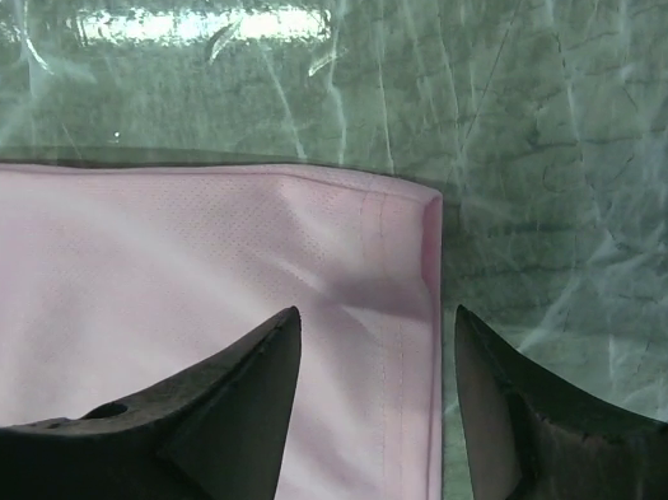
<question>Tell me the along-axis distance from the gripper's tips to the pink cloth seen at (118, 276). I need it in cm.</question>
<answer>About 2.6 cm</answer>
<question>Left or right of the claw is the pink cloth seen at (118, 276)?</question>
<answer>Left</answer>
